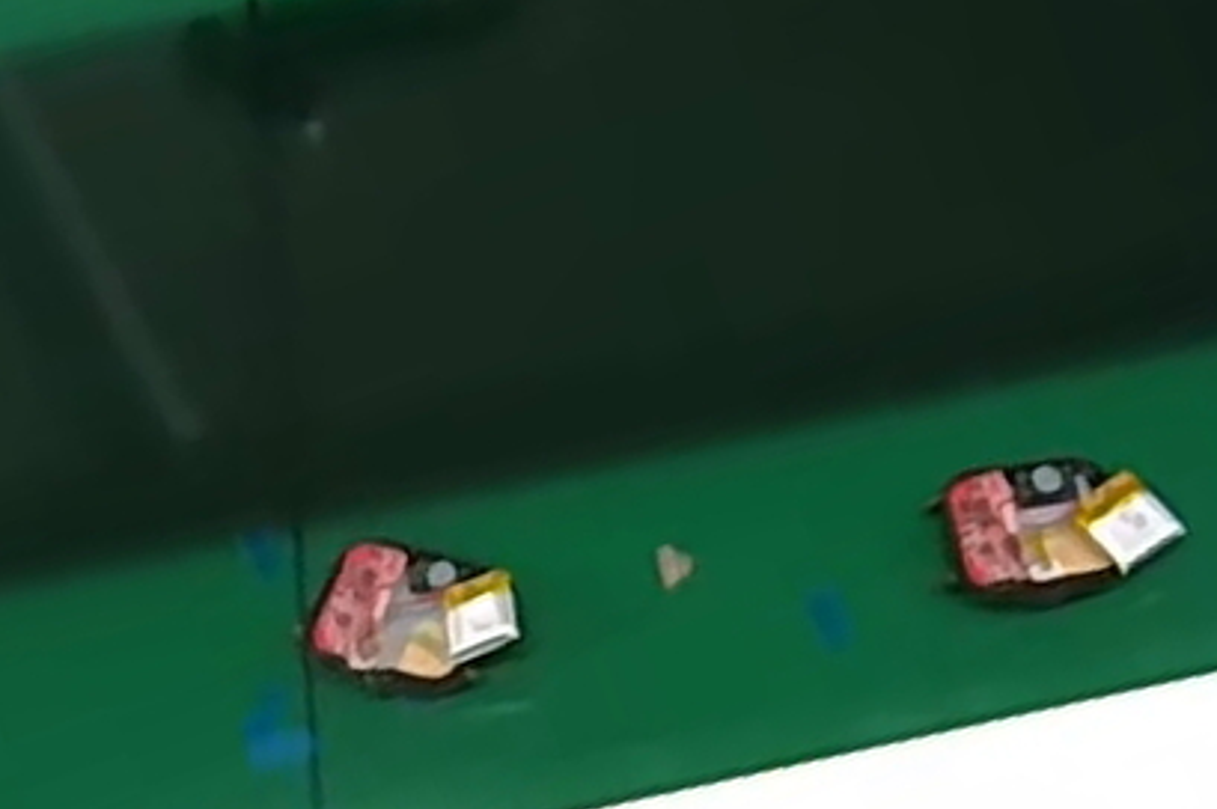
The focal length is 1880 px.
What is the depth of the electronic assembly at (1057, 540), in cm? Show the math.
Edges: (942, 547), (1179, 516)
Actual span ≈ 6.0 cm
Span in pixels = √((1179 − 942)² + (547 − 516)²) = 239 px
Depth = focal length × actual span ÷ span in pixels = 1880 × 6.0 ÷ 239 = 47.2 cm
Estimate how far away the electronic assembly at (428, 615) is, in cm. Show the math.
Edges: (307, 628), (523, 626)
Actual span ≈ 5.4 cm
Span in pixels = √((523 − 307)² + (628 − 626)²) = 216 px
Depth = focal length × actual span ÷ span in pixels = 1880 × 5.4 ÷ 216 = 47.0 cm
